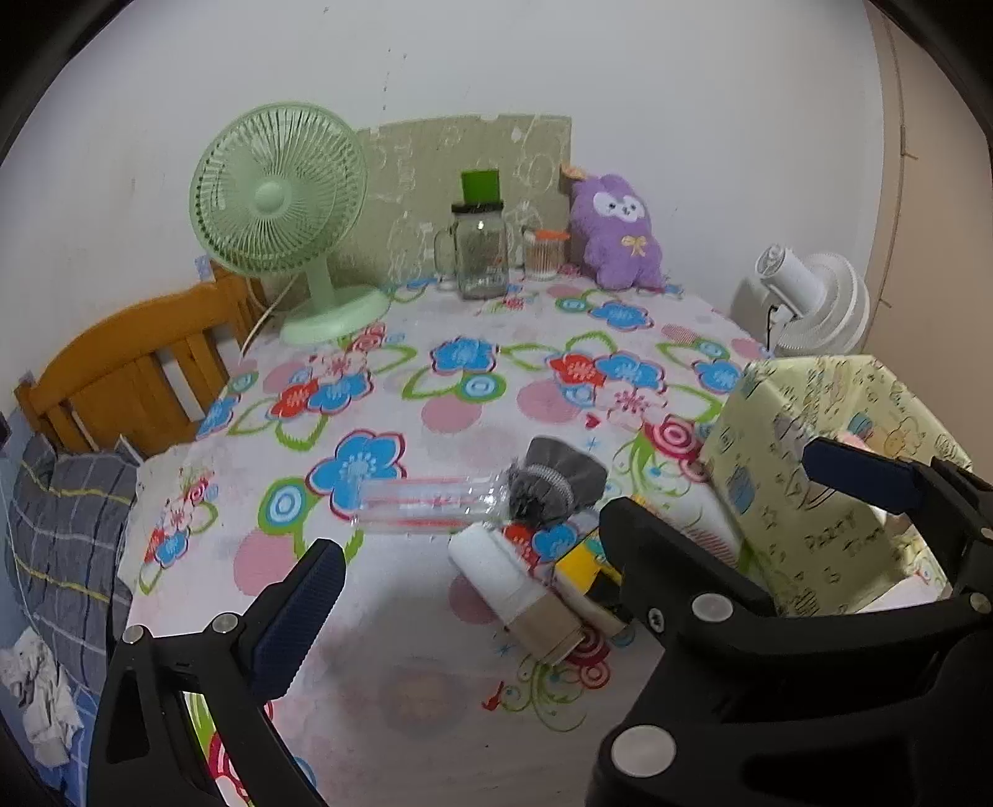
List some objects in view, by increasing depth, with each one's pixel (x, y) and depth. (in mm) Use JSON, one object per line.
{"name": "gray cloth", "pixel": [555, 480], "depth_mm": 218}
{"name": "clear plastic package", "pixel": [441, 505], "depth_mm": 236}
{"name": "green desk fan", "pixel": [282, 184], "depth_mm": 285}
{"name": "small glass jar", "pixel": [478, 234], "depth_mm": 459}
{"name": "purple plush toy", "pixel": [621, 251], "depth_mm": 507}

